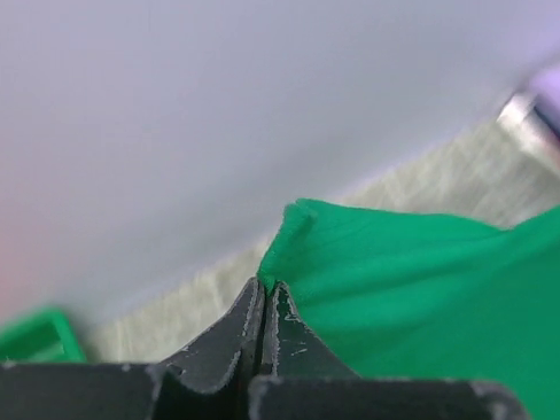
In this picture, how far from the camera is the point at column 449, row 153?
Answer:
About 66.1 cm.
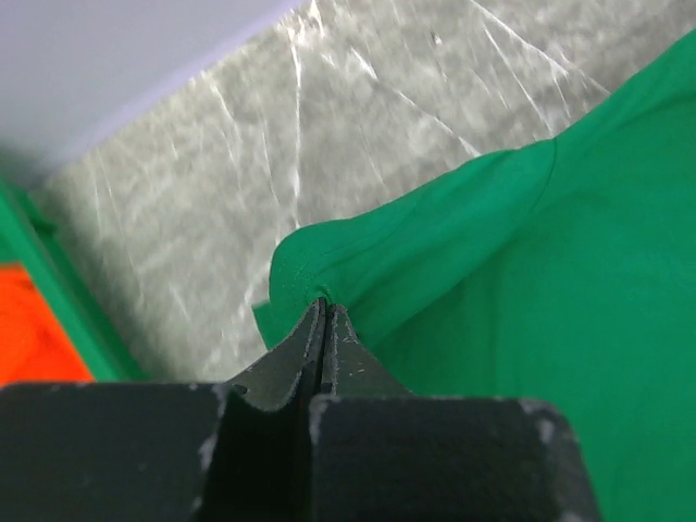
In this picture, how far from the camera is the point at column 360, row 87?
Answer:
About 32.5 cm.
